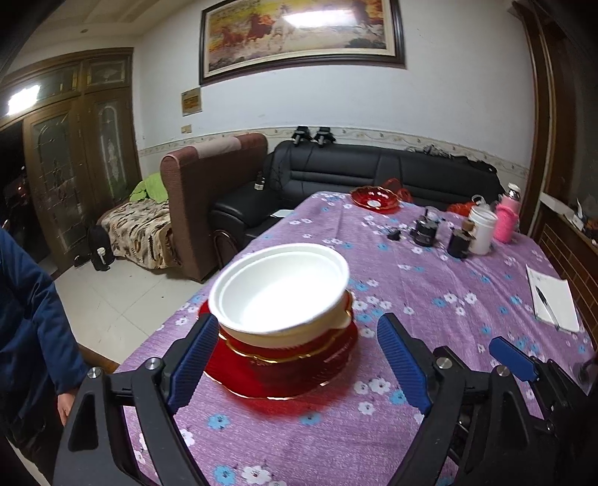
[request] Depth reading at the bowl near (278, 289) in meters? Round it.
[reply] Approximately 0.3 m
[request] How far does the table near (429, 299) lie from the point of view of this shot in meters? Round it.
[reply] Approximately 0.4 m
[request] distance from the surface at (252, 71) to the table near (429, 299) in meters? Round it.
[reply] Approximately 2.2 m
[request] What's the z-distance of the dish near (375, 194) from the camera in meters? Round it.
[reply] Approximately 0.8 m
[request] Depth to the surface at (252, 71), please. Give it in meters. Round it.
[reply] Approximately 1.6 m
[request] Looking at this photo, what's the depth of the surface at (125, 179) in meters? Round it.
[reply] Approximately 2.4 m
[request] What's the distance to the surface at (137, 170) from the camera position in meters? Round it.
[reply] Approximately 2.5 m
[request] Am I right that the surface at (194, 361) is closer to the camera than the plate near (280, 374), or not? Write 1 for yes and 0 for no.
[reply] 1
